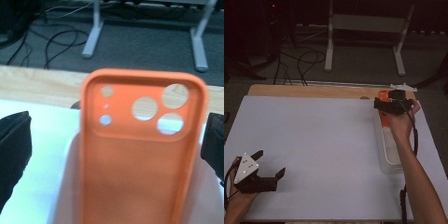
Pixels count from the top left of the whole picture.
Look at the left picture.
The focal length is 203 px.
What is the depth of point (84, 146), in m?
0.137
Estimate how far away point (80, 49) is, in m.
1.427
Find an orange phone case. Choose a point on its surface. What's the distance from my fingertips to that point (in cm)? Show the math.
Where the fingertips would meet: at (111, 126), depth ≈ 11.2 cm
Orange phone case: at (143, 158), depth ≈ 13.8 cm
Forward = object depth - fingertip depth = 13.8 - 11.2 = 2.6 cm
Right of the fingertips ≈ 2.4 cm
Down from the fingertips ≈ 2.3 cm
Total distance = sqrt(forward^2 + right^2 + down^2) = sqrt(2.6^2 + 2.4^2 + 2.3^2) = 4.2 cm
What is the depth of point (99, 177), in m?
0.146
